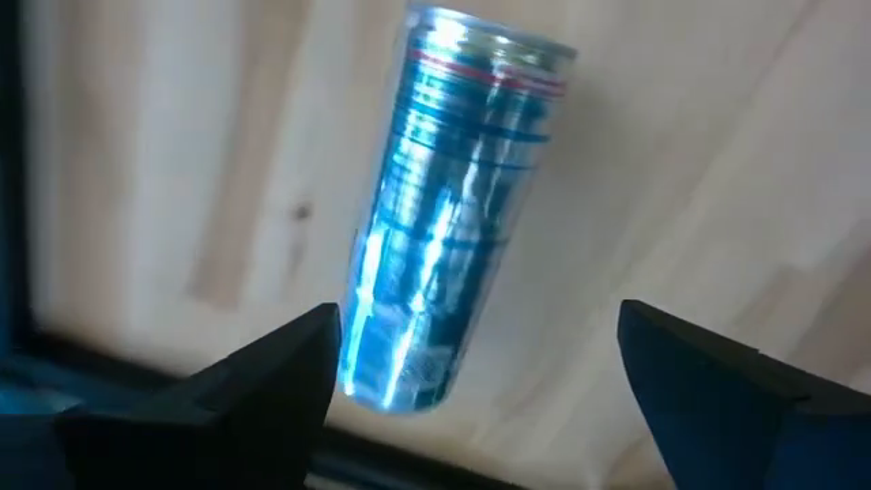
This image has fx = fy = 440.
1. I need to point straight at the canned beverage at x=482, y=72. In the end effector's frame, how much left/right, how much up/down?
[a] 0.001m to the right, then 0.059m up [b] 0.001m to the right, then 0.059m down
[a]
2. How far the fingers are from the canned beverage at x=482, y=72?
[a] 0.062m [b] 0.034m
[a]
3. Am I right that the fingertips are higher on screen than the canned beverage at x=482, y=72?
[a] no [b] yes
[a]
